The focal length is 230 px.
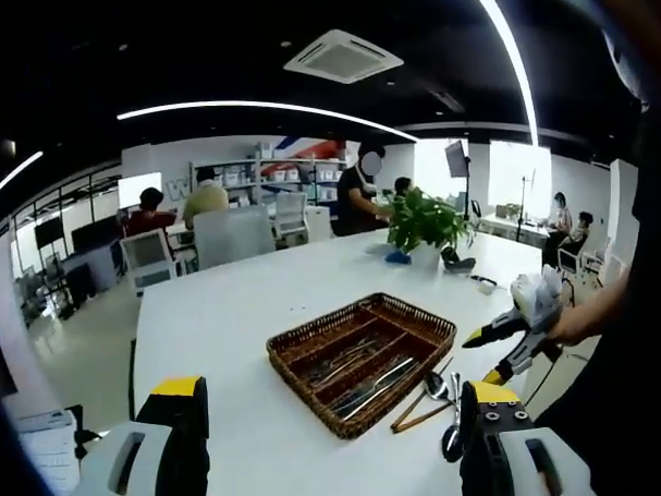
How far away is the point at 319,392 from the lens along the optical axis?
0.310m

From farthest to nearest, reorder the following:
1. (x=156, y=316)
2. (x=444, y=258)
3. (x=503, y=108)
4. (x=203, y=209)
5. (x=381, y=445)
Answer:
1. (x=503, y=108)
2. (x=203, y=209)
3. (x=444, y=258)
4. (x=156, y=316)
5. (x=381, y=445)

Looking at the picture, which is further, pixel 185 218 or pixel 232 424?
pixel 185 218

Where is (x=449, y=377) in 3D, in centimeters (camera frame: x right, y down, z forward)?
(23.5, 25.0, 35.6)

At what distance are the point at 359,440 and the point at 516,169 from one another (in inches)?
225.05

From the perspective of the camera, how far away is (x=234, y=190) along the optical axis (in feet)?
16.375

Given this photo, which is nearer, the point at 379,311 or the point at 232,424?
the point at 232,424

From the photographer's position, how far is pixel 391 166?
250.08 inches

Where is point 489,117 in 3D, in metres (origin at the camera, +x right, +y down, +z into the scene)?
(3.166, -2.790, 3.298)

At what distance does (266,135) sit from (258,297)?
547.9 cm

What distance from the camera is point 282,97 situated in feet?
11.729

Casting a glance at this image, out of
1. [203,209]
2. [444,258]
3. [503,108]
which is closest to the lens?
[444,258]

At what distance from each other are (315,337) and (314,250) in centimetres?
73.9

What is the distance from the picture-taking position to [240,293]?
74.3 centimetres

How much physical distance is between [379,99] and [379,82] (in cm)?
81.3

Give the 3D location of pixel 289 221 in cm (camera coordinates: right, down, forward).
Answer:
(-54.2, -34.6, 297.9)

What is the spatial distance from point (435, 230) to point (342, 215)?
1.086 metres

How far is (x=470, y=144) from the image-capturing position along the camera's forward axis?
14.831ft

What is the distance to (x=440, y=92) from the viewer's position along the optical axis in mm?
3013

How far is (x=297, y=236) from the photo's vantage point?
10.843 feet

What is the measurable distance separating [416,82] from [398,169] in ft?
11.085

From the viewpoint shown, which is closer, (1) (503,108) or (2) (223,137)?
(1) (503,108)

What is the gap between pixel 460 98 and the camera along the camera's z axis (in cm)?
308.2
